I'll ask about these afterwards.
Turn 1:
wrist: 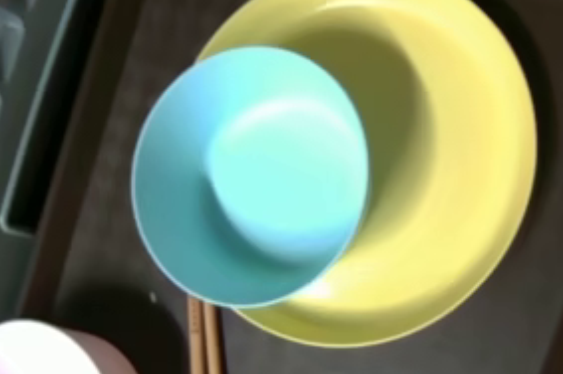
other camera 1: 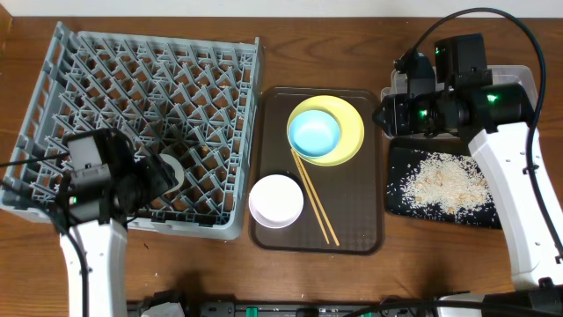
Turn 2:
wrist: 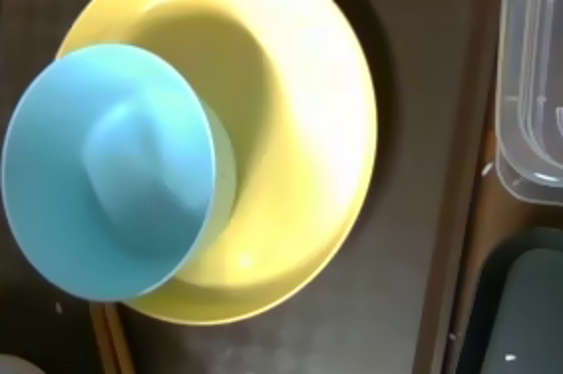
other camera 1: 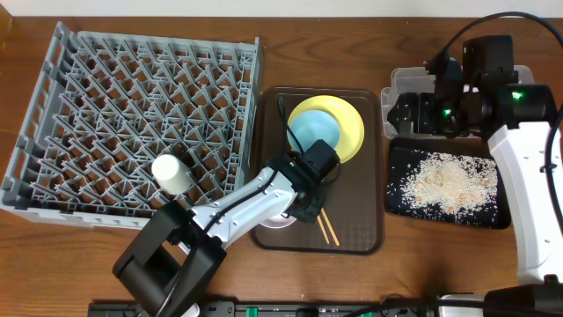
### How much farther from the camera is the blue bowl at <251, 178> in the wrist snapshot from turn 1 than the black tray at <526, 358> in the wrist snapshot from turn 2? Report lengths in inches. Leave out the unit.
2.0

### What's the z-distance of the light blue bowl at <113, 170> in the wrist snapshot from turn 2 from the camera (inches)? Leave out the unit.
13.7

